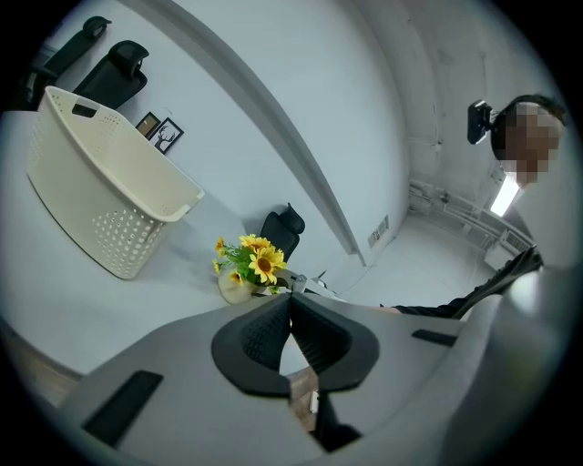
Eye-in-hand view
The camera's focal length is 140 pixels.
(1) Roughly how much farther back than the flowers near [255, 259] is the spot at [219, 206] in m? If it isn't there, say "skip".
Solution: 0.53 m.
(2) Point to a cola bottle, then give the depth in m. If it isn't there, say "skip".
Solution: skip
(3) Please tell me the depth of the spot at [321, 238] as seen from the camera. (Unit: m)
Solution: 1.54 m.
